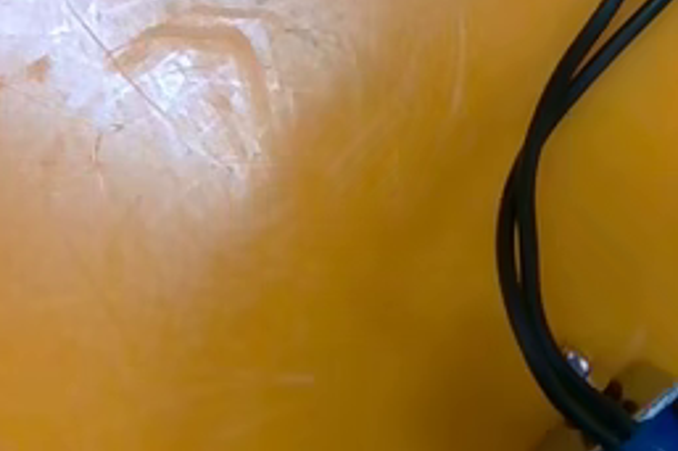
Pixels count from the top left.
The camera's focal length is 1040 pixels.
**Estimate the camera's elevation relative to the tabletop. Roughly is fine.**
4 in.

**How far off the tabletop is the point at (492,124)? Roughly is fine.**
0 in.

